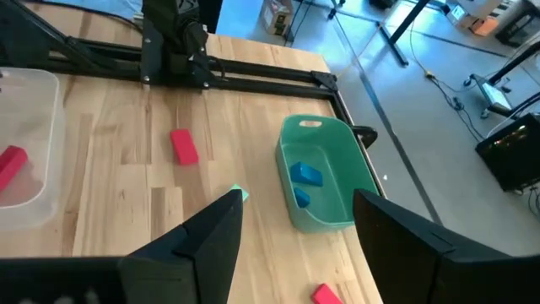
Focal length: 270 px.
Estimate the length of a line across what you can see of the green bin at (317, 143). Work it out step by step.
Physical size ≈ 15.9 cm
Edge pixels: (282, 180), (365, 160)
Size in pixels = √((365 − 282)² + (180 − 160)²) = 85 px
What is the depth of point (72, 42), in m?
0.428
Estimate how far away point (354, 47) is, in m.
2.842
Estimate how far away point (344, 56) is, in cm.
266.7
